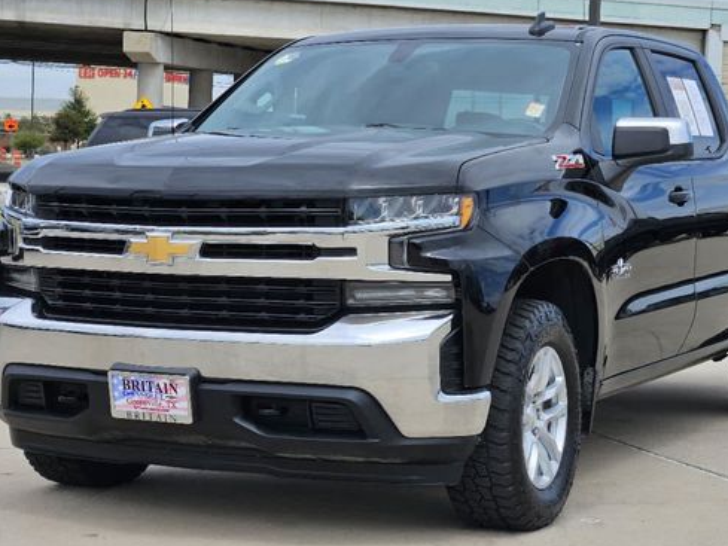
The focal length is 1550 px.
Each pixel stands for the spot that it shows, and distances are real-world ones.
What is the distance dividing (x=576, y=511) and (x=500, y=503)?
691mm

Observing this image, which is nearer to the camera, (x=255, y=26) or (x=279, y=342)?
(x=279, y=342)

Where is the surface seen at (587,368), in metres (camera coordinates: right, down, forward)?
(0.88, 0.38, 6.11)

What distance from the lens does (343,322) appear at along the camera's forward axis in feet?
16.6

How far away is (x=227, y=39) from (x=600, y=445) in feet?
140

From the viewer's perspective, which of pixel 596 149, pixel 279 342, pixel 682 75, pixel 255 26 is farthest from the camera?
pixel 255 26

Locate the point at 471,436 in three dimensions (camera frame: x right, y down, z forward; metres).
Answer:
(0.36, 0.54, 5.15)

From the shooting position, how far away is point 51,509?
19.5ft

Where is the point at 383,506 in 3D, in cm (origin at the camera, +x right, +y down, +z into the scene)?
(7, 90, 598)

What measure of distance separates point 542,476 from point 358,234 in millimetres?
1234

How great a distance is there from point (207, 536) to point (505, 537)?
1.05 m

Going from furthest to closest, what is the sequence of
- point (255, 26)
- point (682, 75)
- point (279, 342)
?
point (255, 26), point (682, 75), point (279, 342)

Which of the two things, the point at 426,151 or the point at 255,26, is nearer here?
the point at 426,151

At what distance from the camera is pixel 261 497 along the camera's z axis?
6.14 metres

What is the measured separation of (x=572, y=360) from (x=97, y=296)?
1.75 metres

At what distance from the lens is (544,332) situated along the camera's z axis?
548 centimetres

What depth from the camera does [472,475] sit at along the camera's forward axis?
5328 millimetres

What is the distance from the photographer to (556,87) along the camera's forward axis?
6.38 meters

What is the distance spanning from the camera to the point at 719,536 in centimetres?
559

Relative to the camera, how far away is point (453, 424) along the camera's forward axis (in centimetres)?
509

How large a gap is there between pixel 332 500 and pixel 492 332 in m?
1.27

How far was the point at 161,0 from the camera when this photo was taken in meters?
45.9

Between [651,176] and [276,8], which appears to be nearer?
[651,176]
